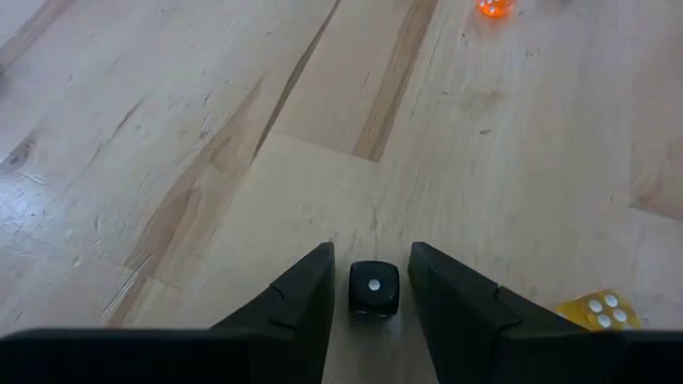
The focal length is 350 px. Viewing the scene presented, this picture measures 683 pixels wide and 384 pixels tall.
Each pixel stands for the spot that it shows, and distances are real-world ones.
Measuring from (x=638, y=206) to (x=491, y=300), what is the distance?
90mm

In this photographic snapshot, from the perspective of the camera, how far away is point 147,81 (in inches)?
5.56

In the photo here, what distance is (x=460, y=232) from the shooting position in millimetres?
115

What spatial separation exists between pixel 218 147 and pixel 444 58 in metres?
0.100

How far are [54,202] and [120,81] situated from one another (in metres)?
0.055

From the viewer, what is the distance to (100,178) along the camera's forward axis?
12.3 centimetres

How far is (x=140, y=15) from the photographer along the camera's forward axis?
0.157m

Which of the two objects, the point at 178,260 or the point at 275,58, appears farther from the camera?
the point at 275,58

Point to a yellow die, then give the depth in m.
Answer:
(603, 309), 0.092 m

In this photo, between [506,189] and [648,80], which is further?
[648,80]

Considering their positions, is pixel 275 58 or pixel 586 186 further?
pixel 275 58

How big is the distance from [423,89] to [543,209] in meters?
0.064

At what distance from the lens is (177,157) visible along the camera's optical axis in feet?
0.416

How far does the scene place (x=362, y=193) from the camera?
0.121 m

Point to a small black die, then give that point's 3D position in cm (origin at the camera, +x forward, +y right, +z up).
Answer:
(374,288), at (9.5, 0.8, -2.6)

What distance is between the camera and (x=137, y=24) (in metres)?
0.155

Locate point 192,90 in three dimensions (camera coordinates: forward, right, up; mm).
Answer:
(139, -62, 43)

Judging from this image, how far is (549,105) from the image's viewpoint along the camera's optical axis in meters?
0.137

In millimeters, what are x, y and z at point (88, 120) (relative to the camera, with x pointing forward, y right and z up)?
(133, -100, 29)

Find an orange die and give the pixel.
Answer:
[492, 8]
